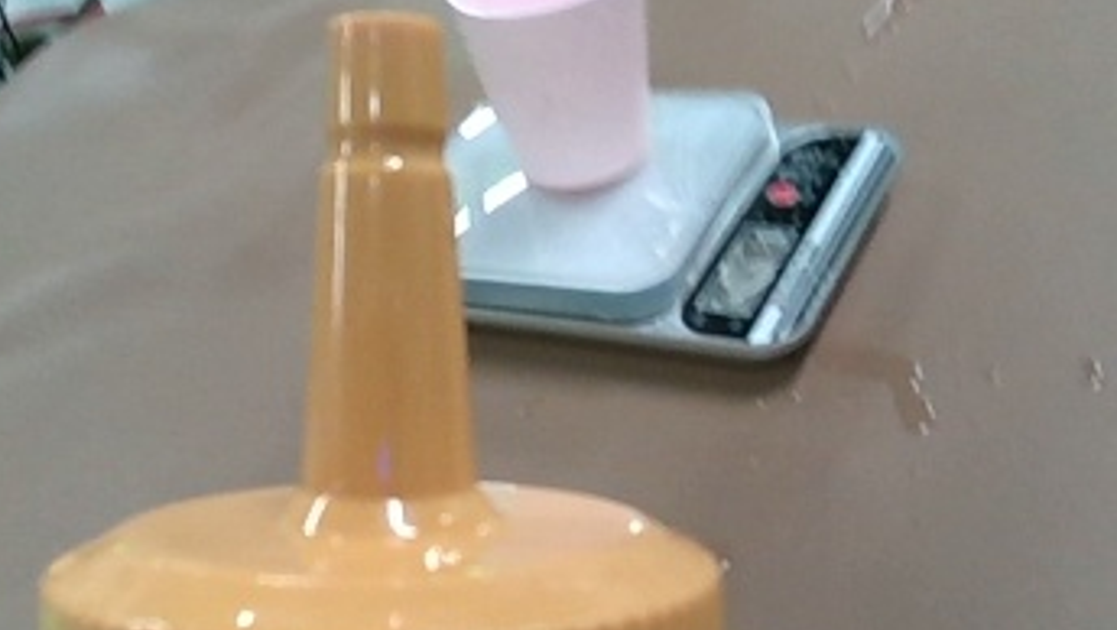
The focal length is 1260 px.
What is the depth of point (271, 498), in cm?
10.2
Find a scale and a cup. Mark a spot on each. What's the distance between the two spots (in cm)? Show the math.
Scale: at (719, 251), depth ≈ 49.1 cm
Cup: at (553, 14), depth ≈ 45.5 cm
Difference across the image ≈ 10.3 cm
Depth difference = 49.1 - 45.5 = 3.6 cm
Total distance = √(difference across the image² + depth difference²) = √(10.3² + 3.6²) = 10.9 cm
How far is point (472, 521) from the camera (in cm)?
9.4
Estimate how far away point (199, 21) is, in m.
0.882
